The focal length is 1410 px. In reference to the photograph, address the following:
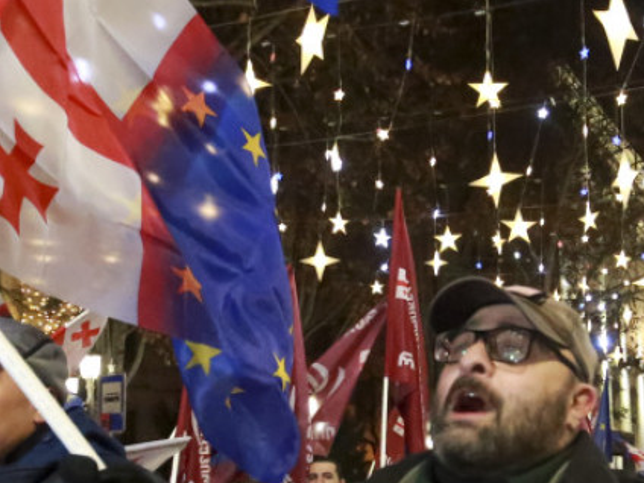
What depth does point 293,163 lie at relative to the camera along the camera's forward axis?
2258cm

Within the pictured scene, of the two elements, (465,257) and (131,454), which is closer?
(131,454)

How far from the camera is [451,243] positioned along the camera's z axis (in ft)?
78.4

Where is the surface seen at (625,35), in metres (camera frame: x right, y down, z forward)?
(2.33, -1.58, 10.96)

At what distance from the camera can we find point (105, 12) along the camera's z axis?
4492 millimetres

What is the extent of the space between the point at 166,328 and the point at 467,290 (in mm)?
1244

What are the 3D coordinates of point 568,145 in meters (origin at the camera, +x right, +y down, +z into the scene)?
(6.19, -2.41, 35.55)

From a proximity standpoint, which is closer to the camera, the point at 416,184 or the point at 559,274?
the point at 416,184

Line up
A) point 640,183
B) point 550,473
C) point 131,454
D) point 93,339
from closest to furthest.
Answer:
point 550,473 → point 131,454 → point 93,339 → point 640,183

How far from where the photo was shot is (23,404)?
13.2 ft

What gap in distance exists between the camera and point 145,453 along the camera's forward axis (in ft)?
23.2

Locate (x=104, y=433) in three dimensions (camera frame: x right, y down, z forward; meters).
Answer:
(-0.59, 0.52, 3.79)

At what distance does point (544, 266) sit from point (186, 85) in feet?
89.9

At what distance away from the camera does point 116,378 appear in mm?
14920

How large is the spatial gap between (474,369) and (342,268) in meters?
24.3

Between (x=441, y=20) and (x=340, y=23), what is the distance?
88.0 inches

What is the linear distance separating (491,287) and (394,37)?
57.1 ft

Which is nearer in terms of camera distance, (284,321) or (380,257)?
(284,321)

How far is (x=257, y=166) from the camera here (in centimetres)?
477

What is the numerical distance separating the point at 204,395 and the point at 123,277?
0.53 meters

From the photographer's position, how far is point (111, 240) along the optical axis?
427cm

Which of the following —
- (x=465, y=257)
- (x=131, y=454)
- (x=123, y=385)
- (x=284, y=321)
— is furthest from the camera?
(x=465, y=257)

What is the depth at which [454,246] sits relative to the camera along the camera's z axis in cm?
2648
